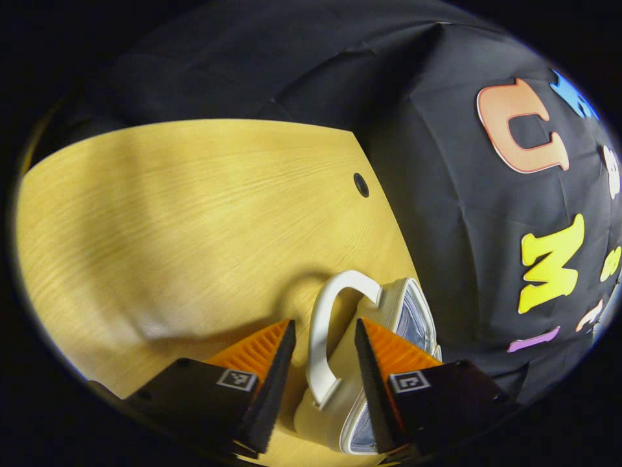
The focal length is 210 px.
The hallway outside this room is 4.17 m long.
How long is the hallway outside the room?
4.17 m
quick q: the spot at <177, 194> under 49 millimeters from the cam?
No
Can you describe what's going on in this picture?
A gripper with orange ribbed fingers is reaching toward a white object with a curved handle on a yellowish wooden surface. Behind it hangs dark fabric with colorful letters on it, including a yellow M and an orange U.
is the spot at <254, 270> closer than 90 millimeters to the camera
No
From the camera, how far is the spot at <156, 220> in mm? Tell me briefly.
From where the picture was taken, the spot at <156, 220> is about 106 millimeters away.
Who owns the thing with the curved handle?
I can't tell from the photo who owns it.
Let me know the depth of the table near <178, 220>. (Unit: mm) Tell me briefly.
The distance between the lens and the table near <178, 220> is 119 millimeters.
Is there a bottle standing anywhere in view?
No, there is no bottle in view.
